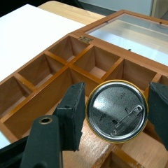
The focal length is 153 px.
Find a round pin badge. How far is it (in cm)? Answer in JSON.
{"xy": [116, 111], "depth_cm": 9.1}
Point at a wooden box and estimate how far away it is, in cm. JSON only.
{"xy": [60, 66], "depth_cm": 26.0}
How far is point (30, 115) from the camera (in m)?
0.221
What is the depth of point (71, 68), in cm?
23.9
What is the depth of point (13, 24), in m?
0.454
